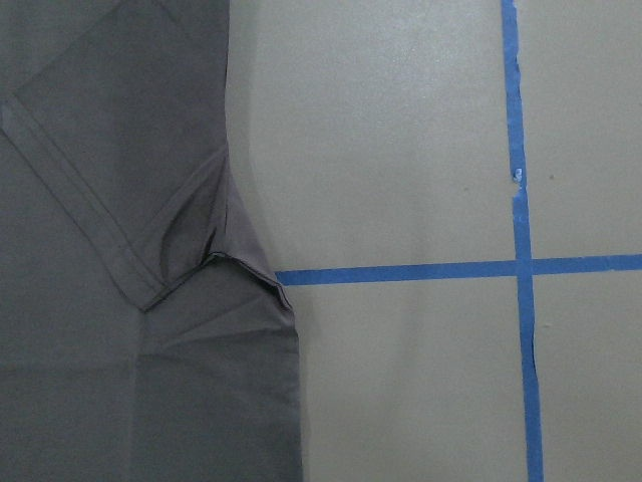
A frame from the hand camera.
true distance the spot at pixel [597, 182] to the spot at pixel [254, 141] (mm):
225
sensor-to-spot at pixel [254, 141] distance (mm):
310
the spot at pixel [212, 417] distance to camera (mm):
300
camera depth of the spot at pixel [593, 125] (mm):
300
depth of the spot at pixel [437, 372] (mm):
298
